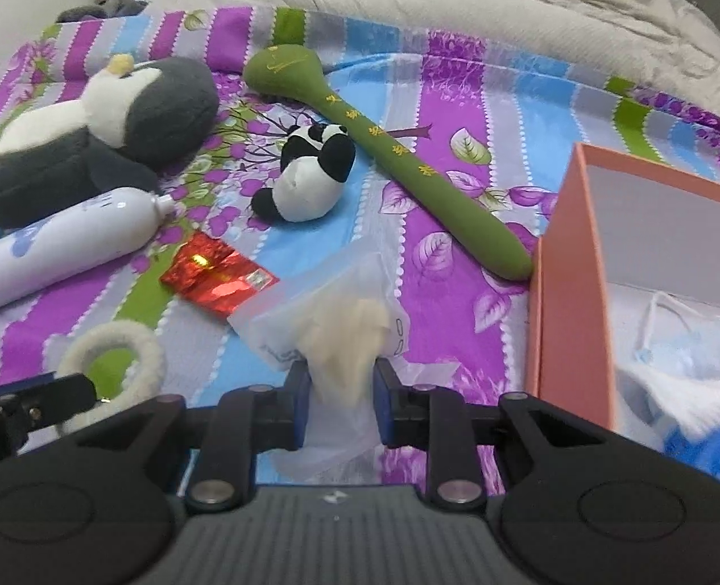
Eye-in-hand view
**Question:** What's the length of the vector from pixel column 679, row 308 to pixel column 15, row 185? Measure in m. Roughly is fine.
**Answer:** 0.58m.

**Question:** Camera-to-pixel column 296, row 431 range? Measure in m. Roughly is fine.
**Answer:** 0.09m.

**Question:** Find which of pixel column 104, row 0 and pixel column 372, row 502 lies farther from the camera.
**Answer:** Pixel column 104, row 0.

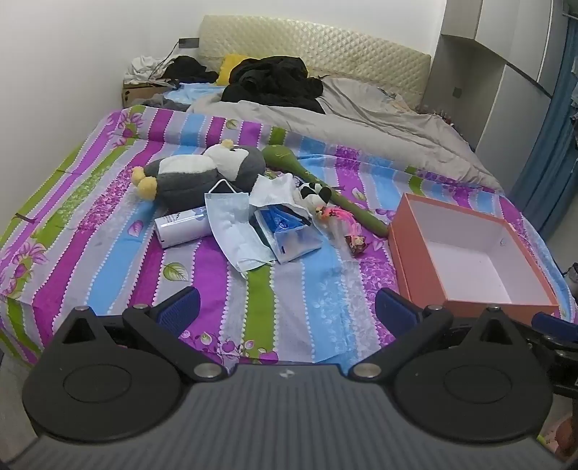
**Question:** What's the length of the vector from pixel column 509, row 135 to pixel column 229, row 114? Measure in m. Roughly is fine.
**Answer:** 2.23m.

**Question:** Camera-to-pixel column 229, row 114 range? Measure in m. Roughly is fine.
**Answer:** 0.85m.

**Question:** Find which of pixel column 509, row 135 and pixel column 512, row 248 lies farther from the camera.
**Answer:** Pixel column 509, row 135.

